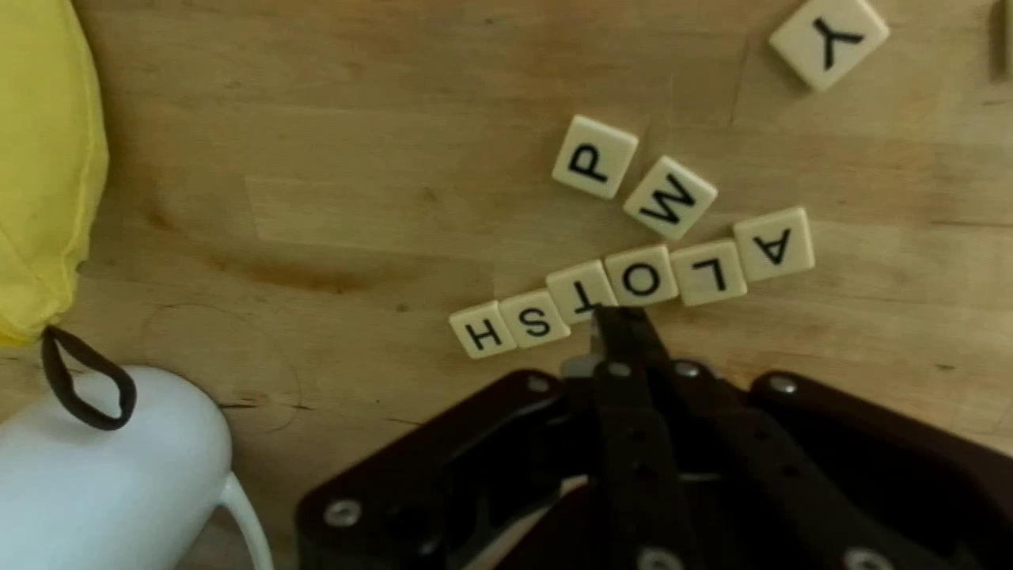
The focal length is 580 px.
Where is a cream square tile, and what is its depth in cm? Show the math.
Location: (705, 264)
Opposite edges: (677, 281), (739, 265)
Span in the image = sqrt((739 - 677)**2 + (281 - 265)**2) = 64 px
Actual span ~ 1.8 cm
Distance = focal length * actual span / span in the image = 580 * 1.8 / 64 = 16.3 cm
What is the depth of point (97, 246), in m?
0.21
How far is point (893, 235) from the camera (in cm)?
16.1
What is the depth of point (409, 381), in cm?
22.2
